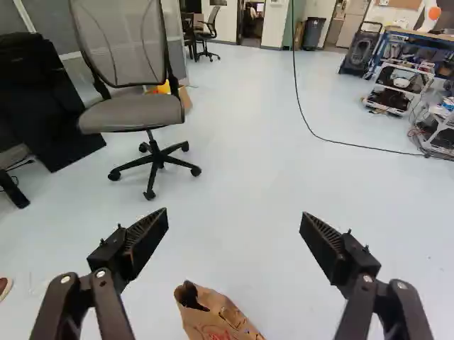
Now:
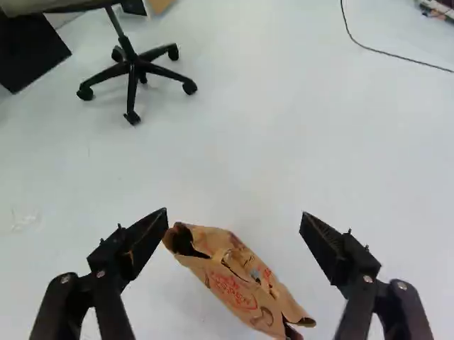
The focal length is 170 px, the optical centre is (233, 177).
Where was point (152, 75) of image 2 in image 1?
[168, 163]
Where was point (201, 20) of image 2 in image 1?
[206, 123]
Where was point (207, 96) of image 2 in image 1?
[210, 178]
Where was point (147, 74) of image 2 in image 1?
[165, 163]
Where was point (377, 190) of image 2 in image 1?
hidden
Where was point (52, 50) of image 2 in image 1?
[92, 143]
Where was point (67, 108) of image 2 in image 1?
[97, 186]
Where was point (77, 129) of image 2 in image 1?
[102, 203]
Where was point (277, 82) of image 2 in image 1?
[261, 166]
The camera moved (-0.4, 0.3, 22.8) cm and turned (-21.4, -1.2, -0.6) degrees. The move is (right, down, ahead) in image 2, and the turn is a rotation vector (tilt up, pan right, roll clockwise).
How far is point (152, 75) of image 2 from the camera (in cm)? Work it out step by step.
In image 1: (168, 163)
Lens distortion: small
Corrected for the turn = (168, 163) rotated by (21.4, 1.2, 0.6) degrees = (166, 93)
Shift in y = 93 - 75 = 18 px
Pixels from centre = 93 - 177 = -84 px
Depth = (focal length * move down - pixels from centre * move ahead) / shift = (170 * 0.3 - (-84) * 22.8) / 18 = (51 - (-1915.2)) / 18 = 1966.2 / 18 = 109.2 cm
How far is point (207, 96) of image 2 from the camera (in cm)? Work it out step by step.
In image 1: (210, 178)
Lens distortion: small
Corrected for the turn = (210, 178) rotated by (21.4, 1.2, 0.6) degrees = (212, 111)
Shift in y = 111 - 96 = 15 px
Pixels from centre = 111 - 177 = -66 px
Depth = (focal length * move down - pixels from centre * move ahead) / shift = (170 * 0.3 - (-66) * 22.8) / 15 = (51 - (-1504.8)) / 15 = 1555.8 / 15 = 103.7 cm
